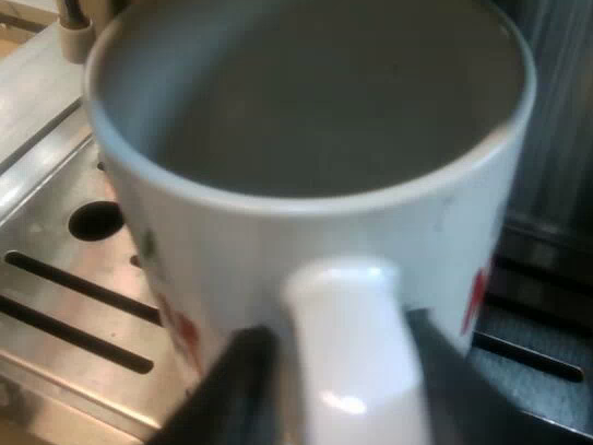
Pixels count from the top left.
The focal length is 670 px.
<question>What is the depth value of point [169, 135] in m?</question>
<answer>0.154</answer>
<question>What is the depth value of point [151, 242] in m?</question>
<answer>0.119</answer>
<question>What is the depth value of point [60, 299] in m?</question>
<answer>0.208</answer>
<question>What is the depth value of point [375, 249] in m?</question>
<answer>0.107</answer>
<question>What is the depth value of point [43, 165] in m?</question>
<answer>0.255</answer>
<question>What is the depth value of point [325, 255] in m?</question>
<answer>0.104</answer>
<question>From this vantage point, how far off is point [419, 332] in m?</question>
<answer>0.099</answer>
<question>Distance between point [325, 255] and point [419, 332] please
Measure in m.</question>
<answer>0.019</answer>
